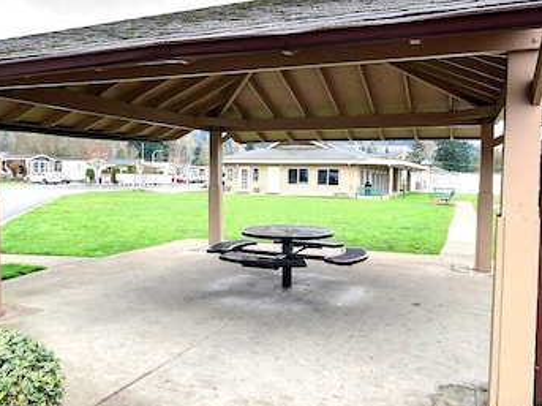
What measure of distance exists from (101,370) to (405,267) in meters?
6.32

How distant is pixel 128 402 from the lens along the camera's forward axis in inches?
145

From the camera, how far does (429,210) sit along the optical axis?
76.9ft

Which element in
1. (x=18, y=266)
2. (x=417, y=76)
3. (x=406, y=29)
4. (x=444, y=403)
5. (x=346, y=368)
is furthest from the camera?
(x=18, y=266)

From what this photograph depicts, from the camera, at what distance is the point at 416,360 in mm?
4581

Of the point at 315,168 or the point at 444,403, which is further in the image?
the point at 315,168

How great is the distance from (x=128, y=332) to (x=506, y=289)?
3.89 metres

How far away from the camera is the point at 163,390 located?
3.88 meters

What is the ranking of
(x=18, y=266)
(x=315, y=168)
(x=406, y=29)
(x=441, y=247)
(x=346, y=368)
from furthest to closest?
1. (x=315, y=168)
2. (x=441, y=247)
3. (x=18, y=266)
4. (x=346, y=368)
5. (x=406, y=29)

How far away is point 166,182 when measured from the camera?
176 ft

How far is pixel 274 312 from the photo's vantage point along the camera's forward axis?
6.16 metres

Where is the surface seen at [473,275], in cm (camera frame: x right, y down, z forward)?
(359, 128, 845)

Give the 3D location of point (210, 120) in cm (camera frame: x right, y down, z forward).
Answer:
(-125, -172, 987)

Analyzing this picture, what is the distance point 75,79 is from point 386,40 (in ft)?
10.6

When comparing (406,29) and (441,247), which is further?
(441,247)

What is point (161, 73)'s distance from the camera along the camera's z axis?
4419mm

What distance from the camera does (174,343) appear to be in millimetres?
5002

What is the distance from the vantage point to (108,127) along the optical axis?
370 inches

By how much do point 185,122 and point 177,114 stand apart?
294mm

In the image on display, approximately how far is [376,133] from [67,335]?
25.3 feet

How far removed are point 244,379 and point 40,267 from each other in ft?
20.6

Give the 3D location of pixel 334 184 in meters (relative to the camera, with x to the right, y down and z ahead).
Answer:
(4.59, -1.41, 34.51)
